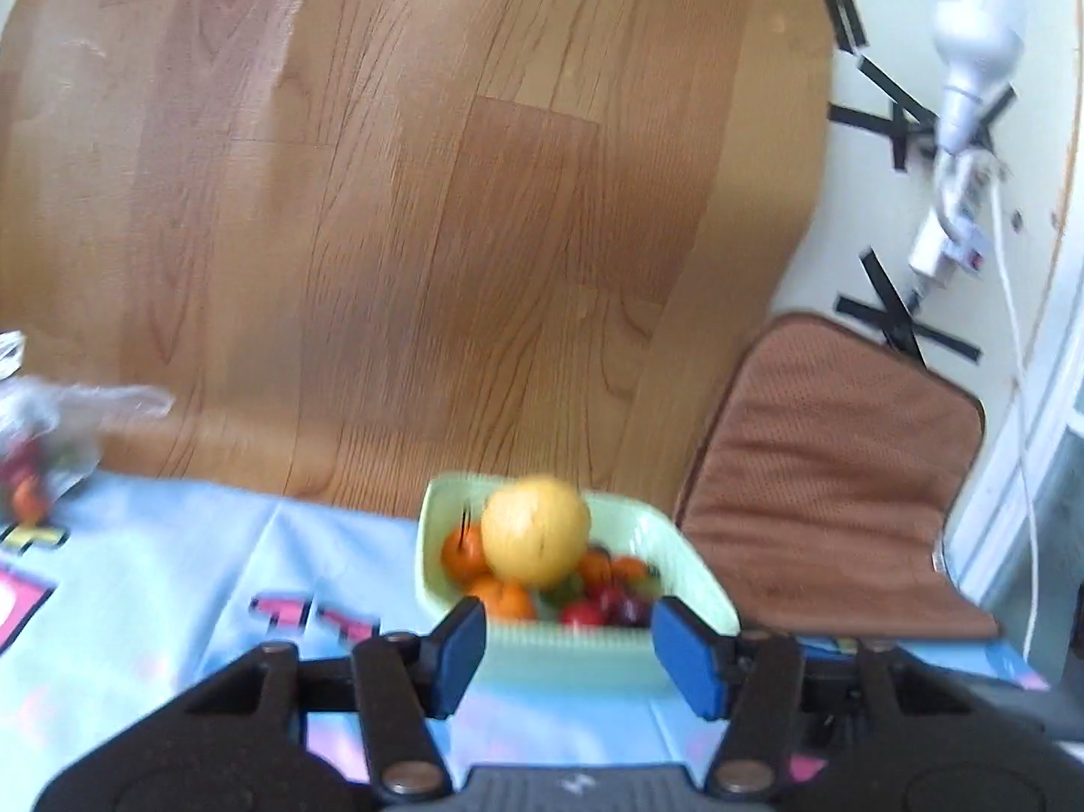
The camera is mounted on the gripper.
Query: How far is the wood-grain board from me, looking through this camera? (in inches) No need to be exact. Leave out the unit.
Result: 14
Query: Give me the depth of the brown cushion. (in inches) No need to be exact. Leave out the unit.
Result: 20
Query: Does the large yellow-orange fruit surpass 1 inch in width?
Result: Yes
